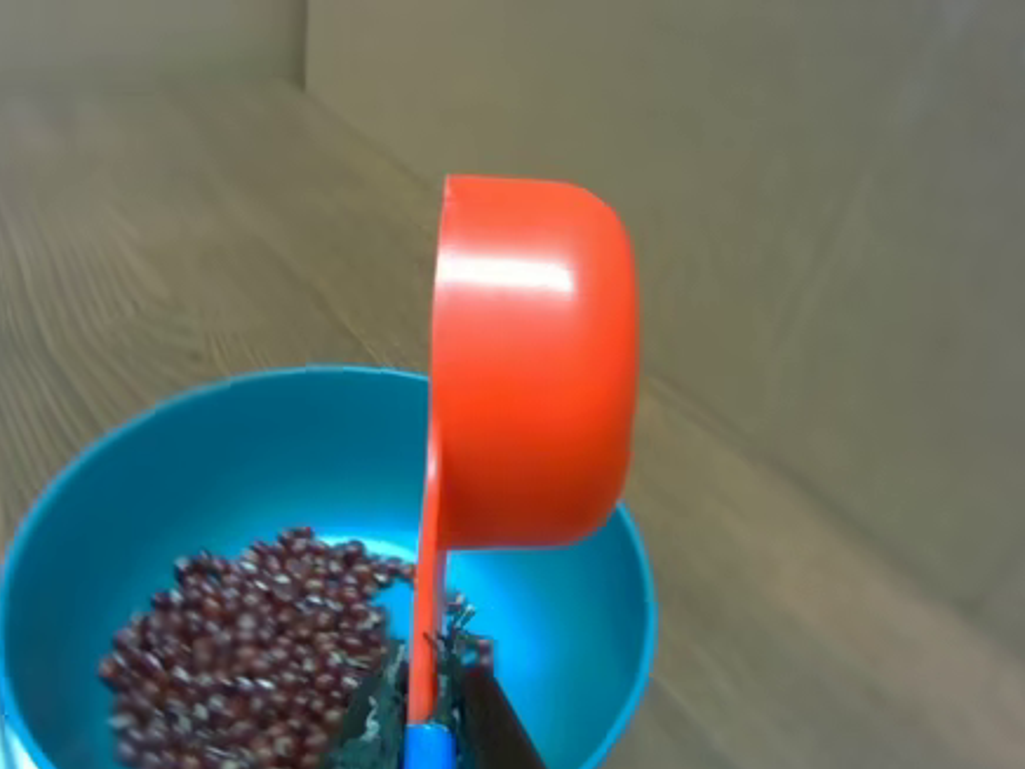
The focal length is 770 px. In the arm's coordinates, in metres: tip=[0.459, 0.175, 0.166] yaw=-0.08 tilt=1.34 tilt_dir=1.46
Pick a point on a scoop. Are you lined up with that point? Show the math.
Scoop: at (525, 363)
Going straight down, the gripper lands: below the picture
Error right in the picture: about 0.006 m
Error up in the picture: about 0.029 m
Picture right, in the arm's axes = (cos(yaw), sin(yaw)) = (cos(-0.08), sin(-0.08)) = (0.997, -0.080)
Picture up, in the arm's axes = (-sin(yaw), cos(yaw)) = (0.080, 0.997)
Move = error right * picture right + error up * picture up = 0.006 * (0.997, -0.080) + 0.029 * (0.080, 0.997) = (0.008, 0.028) m
Goal = tip + move = (0.459, 0.175) + (0.008, 0.028) = (0.467, 0.203) m
Length of the move = sqrt(0.008^2 + 0.028^2) = 0.029 m
Lined up (within 0.02 m)? 0.029 >= 0.02, so no
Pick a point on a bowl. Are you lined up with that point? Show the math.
Bowl: at (130, 530)
Going straight down, the gripper lands: below the picture
Error right in the picture: about -0.088 m
Error up in the picture: about 0.111 m
Picture right, in the arm's axes = (cos(yaw), sin(yaw)) = (cos(-0.08), sin(-0.08)) = (0.997, -0.080)
Picture up, in the arm's axes = (-sin(yaw), cos(yaw)) = (0.080, 0.997)
Move = error right * picture right + error up * picture up = -0.088 * (0.997, -0.080) + 0.111 * (0.080, 0.997) = (-0.079, 0.118) m
Goal = tip + move = (0.459, 0.175) + (-0.079, 0.118) = (0.380, 0.293) m
Length of the move = sqrt((-0.079)^2 + 0.118^2) = 0.142 m
Lined up (within 0.02 m)? 0.142 >= 0.02, so no
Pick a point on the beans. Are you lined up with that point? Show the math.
Beans: at (233, 671)
Going straight down, the gripper lands: below the picture
Error right in the picture: about -0.050 m
Error up in the picture: about 0.079 m
Picture right, in the arm's axes = (cos(yaw), sin(yaw)) = (cos(-0.08), sin(-0.08)) = (0.997, -0.080)
Picture up, in the arm's axes = (-sin(yaw), cos(yaw)) = (0.080, 0.997)
Move = error right * picture right + error up * picture up = -0.050 * (0.997, -0.080) + 0.079 * (0.080, 0.997) = (-0.044, 0.083) m
Goal = tip + move = (0.459, 0.175) + (-0.044, 0.083) = (0.415, 0.258) m
Length of the move = sqrt((-0.044)^2 + 0.083^2) = 0.094 m
Lined up (within 0.02 m)? 0.094 >= 0.02, so no
